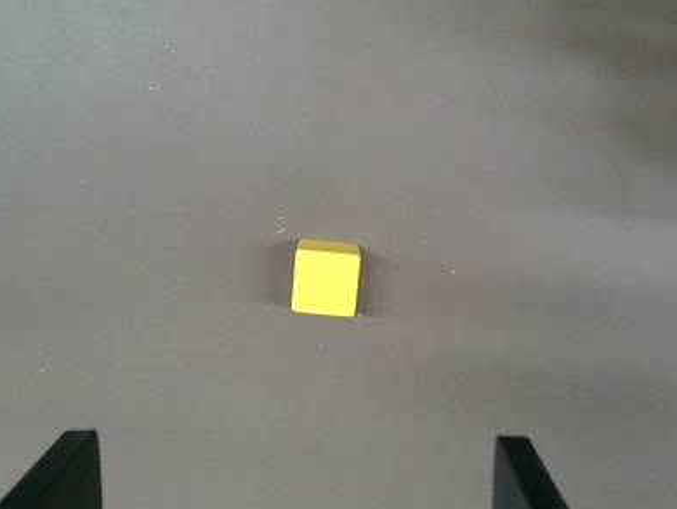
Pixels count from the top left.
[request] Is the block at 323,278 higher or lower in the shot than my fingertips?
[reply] higher
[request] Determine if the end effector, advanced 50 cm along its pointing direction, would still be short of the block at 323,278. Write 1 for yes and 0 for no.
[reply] 0
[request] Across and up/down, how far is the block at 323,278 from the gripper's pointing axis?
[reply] 0.5 cm left, 3.6 cm down
